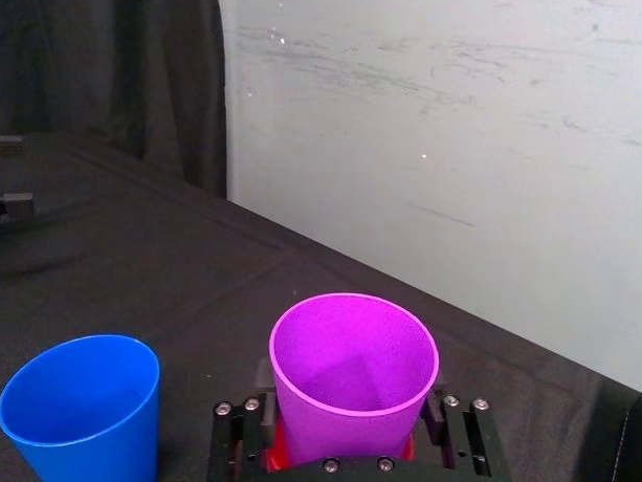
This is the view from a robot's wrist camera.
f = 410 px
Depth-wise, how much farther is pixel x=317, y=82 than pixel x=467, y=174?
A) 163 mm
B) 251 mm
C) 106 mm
C
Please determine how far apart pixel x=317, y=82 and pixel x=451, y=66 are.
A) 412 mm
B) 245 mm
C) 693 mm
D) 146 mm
B
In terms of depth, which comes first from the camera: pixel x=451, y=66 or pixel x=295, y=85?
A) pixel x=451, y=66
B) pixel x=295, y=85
A
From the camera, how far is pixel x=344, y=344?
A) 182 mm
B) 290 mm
A
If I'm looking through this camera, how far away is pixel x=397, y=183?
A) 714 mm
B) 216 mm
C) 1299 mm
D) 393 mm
A
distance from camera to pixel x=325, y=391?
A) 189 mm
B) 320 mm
A
